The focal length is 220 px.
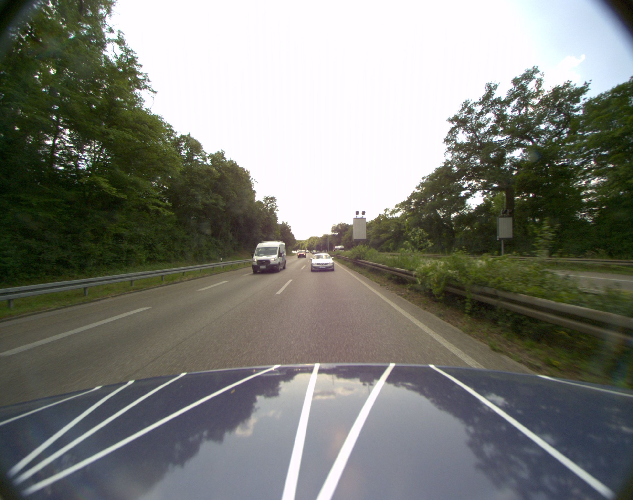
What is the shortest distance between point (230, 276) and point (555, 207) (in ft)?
93.3

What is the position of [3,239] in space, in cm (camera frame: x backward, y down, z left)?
(-836, -50, 1181)

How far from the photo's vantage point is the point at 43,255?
9.79m

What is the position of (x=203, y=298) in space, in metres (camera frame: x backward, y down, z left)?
(-8.55, 1.76, 4.38)

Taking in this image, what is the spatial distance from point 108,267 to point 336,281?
43.0 feet

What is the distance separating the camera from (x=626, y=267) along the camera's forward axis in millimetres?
13073

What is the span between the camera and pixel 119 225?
15350 mm

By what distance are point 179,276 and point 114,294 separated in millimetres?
5831

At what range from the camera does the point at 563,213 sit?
18743 mm

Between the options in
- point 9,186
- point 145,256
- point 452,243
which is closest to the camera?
point 9,186

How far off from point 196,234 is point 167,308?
708 inches

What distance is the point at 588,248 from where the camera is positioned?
54.4 feet

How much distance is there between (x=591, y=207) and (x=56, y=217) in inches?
1252

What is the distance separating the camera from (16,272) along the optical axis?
849 cm

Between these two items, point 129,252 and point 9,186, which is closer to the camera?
point 9,186

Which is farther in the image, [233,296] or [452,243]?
[452,243]

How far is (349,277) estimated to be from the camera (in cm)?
1264

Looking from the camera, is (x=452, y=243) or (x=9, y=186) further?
(x=452, y=243)

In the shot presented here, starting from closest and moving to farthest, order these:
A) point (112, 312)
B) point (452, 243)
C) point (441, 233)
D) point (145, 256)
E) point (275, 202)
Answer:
point (112, 312)
point (145, 256)
point (452, 243)
point (441, 233)
point (275, 202)

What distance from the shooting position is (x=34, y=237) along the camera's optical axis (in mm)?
9305

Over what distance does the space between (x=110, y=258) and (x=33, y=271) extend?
3.40 metres

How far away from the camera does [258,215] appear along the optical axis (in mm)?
37573

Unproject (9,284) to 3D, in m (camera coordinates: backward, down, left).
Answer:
(-8.44, 1.22, 11.70)
